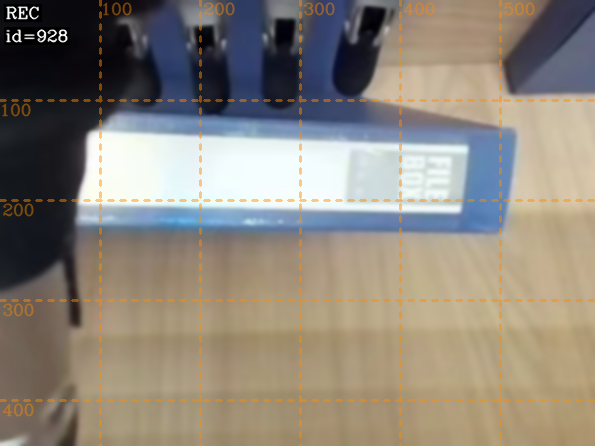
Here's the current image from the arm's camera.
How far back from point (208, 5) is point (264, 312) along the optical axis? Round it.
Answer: By about 20 centimetres.
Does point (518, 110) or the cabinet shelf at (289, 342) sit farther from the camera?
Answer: Looks like point (518, 110).
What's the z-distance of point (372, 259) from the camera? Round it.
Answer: Its depth is about 35 centimetres.
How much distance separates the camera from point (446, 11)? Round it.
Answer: Around 32 centimetres.
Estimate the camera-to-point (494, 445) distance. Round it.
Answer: I'd say 32 centimetres.
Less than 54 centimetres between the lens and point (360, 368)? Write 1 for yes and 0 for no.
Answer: 1
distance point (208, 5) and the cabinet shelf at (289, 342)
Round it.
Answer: Looks like 25 centimetres.
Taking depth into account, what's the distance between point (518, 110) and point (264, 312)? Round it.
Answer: They're about 25 centimetres apart.
